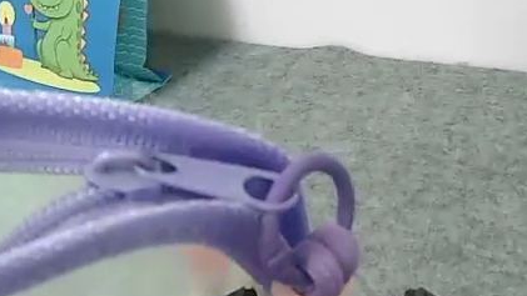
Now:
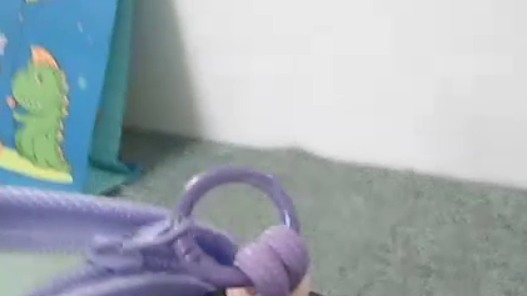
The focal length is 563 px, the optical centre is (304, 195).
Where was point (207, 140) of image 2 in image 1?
[240, 42]
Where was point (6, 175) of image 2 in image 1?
[30, 86]
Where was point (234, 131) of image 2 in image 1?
[267, 30]
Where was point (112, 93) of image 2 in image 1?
out of view
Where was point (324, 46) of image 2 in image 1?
out of view
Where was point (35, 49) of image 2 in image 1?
out of view
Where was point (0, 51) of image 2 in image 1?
out of view
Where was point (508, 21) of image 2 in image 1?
out of view
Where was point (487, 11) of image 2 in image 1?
out of view
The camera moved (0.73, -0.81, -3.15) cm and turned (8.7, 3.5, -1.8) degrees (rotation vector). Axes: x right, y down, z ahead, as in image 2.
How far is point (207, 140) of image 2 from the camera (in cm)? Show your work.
Match in image 1: (240, 42)
Lens distortion: small
With the camera's turn undone = (240, 42) rotated by (-8.7, -3.5, 1.8) degrees = (211, 128)
Disparity in y = 128 − 140 = -12 px
Pixels from centre = 128 − 195 = -67 px
Depth = (focal length × move down − pixels from centre × move ahead) / disparity = (563 × (-0.81) − (-67) × (-3.15)) / (-12) = (-456.03 − 211.05) / (-12) = -667.08 / (-12) = 55.6 cm
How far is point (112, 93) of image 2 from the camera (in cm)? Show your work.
Match in image 1: out of view, so can't triangulate
Depth by eye ≈ 46.6 cm
